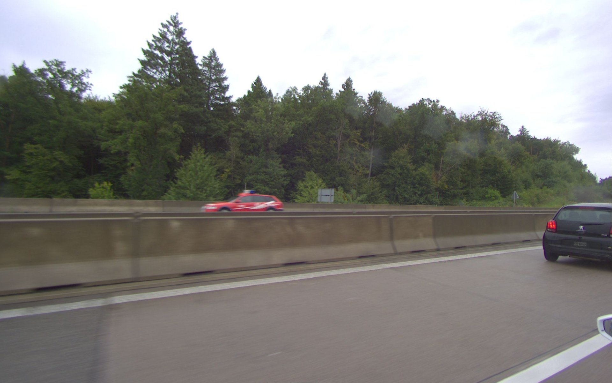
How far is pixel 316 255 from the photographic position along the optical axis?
7046 millimetres

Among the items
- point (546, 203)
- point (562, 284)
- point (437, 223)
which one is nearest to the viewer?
point (562, 284)

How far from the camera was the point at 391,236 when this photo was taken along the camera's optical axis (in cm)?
841

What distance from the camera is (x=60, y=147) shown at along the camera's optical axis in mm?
47757

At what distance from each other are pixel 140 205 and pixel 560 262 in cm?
2182

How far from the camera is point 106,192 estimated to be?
95.1 feet

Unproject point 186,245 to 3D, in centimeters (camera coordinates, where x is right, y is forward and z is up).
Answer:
(-223, 575, -91)

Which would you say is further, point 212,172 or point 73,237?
point 212,172

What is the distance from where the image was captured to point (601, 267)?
18.7 ft

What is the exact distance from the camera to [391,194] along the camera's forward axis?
249 feet

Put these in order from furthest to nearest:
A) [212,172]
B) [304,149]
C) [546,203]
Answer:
[304,149], [212,172], [546,203]

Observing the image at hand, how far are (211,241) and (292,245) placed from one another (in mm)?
1762

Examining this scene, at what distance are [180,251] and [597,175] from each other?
7.75 m

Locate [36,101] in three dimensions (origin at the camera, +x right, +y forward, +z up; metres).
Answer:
(-36.17, 41.74, 11.79)

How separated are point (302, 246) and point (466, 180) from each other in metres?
81.3

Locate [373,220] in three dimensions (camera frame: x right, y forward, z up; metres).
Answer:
(1.68, 8.08, -0.65)

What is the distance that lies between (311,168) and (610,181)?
56.6 metres

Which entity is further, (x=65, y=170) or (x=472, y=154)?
(x=472, y=154)

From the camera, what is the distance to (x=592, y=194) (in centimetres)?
583

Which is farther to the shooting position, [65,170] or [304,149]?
[304,149]

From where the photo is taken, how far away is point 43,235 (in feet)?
15.6

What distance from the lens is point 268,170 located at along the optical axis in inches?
1944

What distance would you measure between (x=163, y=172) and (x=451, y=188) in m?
54.5
